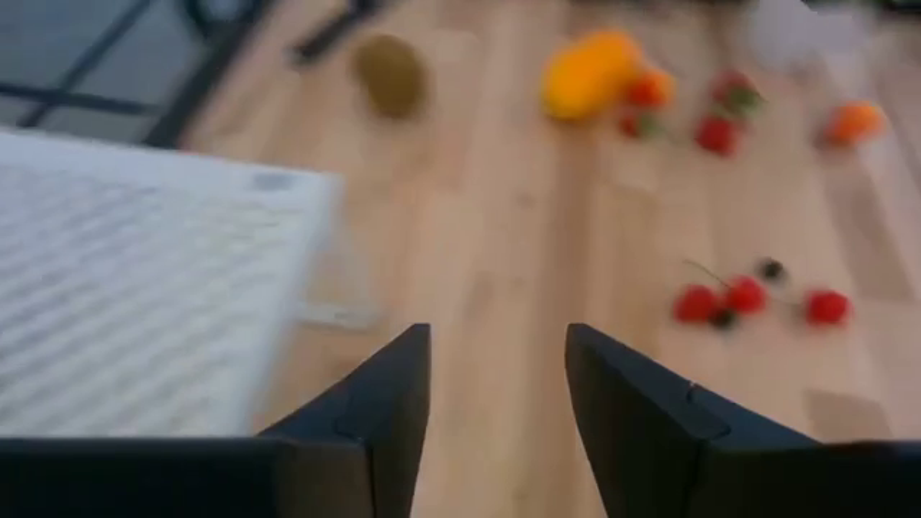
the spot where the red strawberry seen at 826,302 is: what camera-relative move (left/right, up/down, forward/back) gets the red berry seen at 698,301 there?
83 mm to the right / 1 mm down / 2 mm back
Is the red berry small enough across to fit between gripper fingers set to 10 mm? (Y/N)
N
